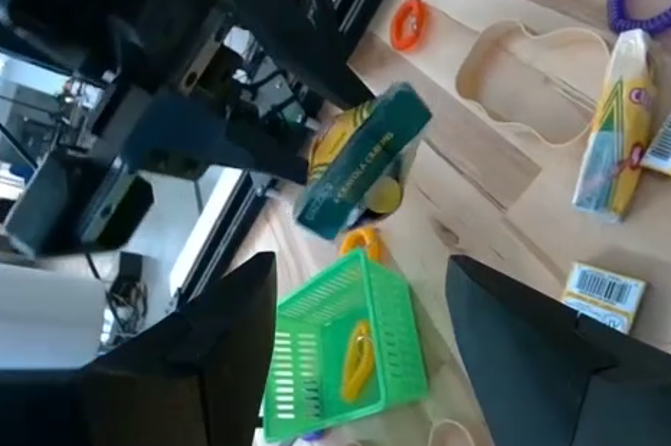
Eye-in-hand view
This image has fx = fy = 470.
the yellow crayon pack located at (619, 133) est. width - 0.027 m
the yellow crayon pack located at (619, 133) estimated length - 0.095 m
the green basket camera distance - 0.415 m
